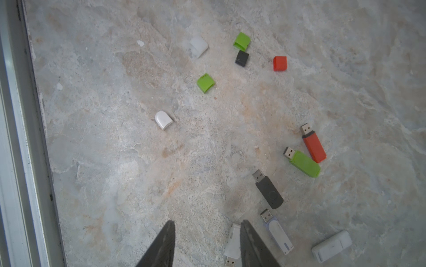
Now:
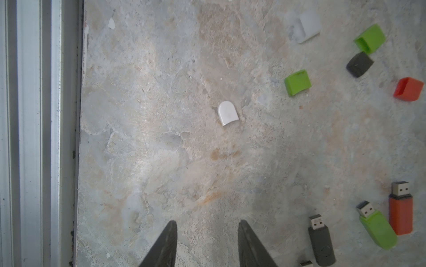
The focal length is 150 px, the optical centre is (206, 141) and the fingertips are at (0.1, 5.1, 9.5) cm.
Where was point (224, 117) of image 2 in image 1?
[162, 123]
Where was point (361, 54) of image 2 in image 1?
[239, 52]
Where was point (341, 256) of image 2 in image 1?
[289, 196]
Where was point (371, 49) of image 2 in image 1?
[244, 47]
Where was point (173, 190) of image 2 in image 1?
[140, 193]
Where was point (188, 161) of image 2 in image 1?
[146, 166]
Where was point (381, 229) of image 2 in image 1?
[304, 162]
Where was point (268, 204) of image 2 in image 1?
[218, 176]
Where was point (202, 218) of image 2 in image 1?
[171, 208]
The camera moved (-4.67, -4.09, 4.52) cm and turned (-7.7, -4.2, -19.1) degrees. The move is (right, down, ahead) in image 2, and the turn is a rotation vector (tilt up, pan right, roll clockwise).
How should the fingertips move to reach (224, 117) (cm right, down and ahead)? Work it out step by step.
Same point in image 1: (162, 123)
Lens distortion: small
With the camera's turn undone = (162, 123) rotated by (7.7, 4.2, 19.1) degrees = (184, 91)
Shift in x = 184 − 224 = -40 px
Pixels from centre = 184 − 206 = -22 px
Depth = (focal length × move right − pixels from centre × move ahead) ÷ shift = (150 × (-4.67) − (-22) × 4.52) ÷ (-40) = (-700.5 − (-99.44)) ÷ (-40) = -601.06 ÷ (-40) = 15.0 cm
Right of the camera ≈ 1.7 cm
Down from the camera ≈ -2.2 cm
From the fingertips = (right, down, depth) − fingertips = (1.7, -2.2, 15.0) − (0.1, 5.1, 9.5) = (1.6, -7.3, 5.5) cm
Between the fingers? no
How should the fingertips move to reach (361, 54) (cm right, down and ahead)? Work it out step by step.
Same point in image 1: (239, 52)
Lens distortion: small
With the camera's turn undone = (239, 52) rotated by (7.7, 4.2, 19.1) degrees = (289, 40)
Shift in x = 289 − 361 = -72 px
Pixels from centre = 289 − 206 = 83 px
Depth = (focal length × move right − pixels from centre × move ahead) ÷ shift = (150 × (-4.67) − 83 × 4.52) ÷ (-72) = (-700.5 − 375.16) ÷ (-72) = -1075.66 ÷ (-72) = 14.9 cm
Right of the camera ≈ 15.4 cm
Down from the camera ≈ -8.0 cm
From the fingertips = (right, down, depth) − fingertips = (15.4, -8.0, 14.9) − (0.1, 5.1, 9.5) = (15.3, -13.1, 5.4) cm
Between the fingers? no
